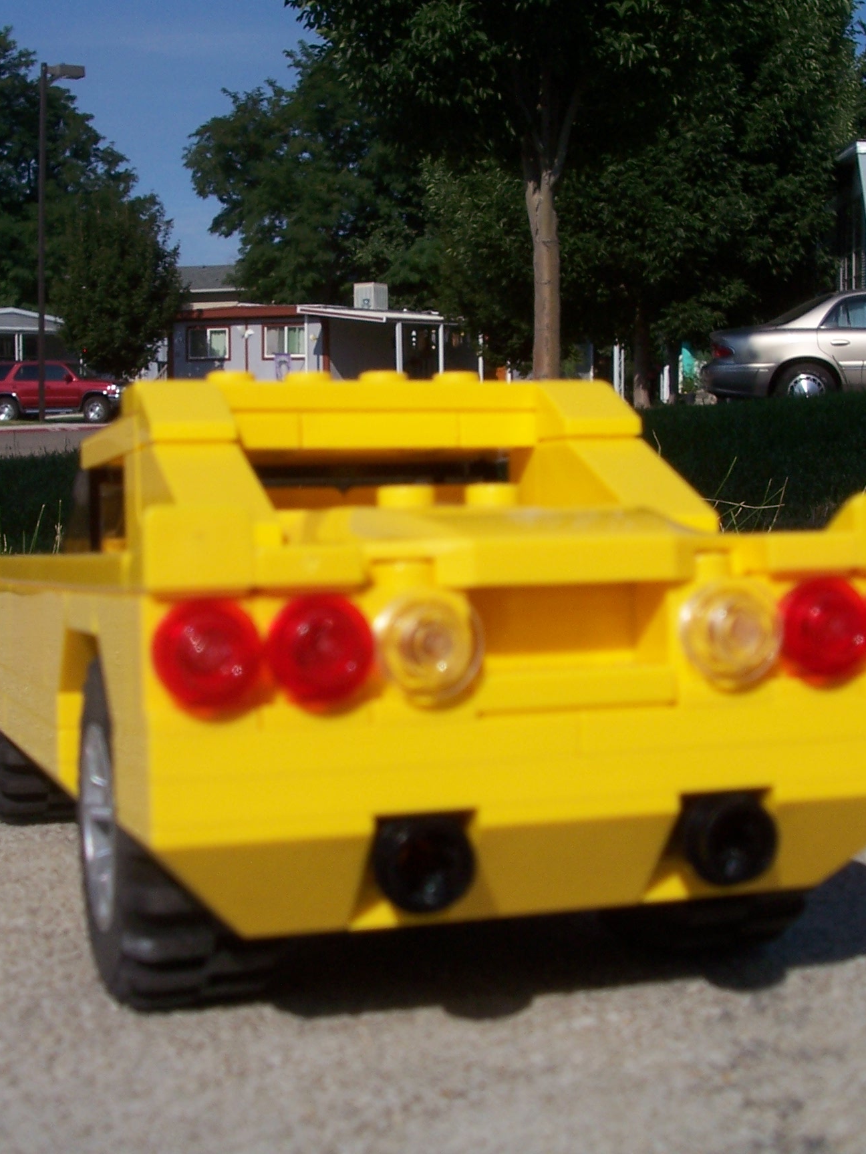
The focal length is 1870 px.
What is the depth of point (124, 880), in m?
0.15
